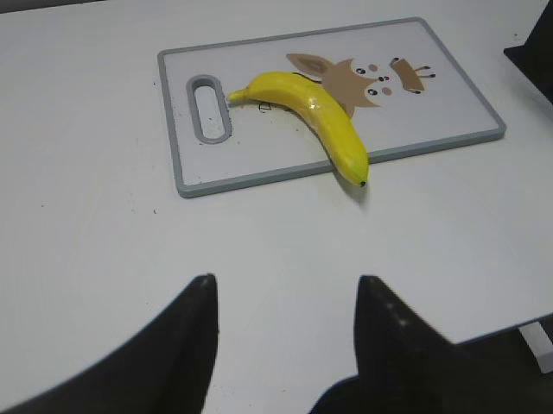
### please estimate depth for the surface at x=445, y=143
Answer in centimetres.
It's roughly 46.4 cm from the lens.

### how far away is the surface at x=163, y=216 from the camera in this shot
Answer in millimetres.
Approximately 409 mm.

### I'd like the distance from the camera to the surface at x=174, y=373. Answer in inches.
Estimated at 3.3 in.

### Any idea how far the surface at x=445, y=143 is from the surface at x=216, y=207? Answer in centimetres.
I get 25.6 cm.

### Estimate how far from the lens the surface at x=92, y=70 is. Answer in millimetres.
525 mm, roughly.

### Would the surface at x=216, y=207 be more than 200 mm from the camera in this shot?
Yes.

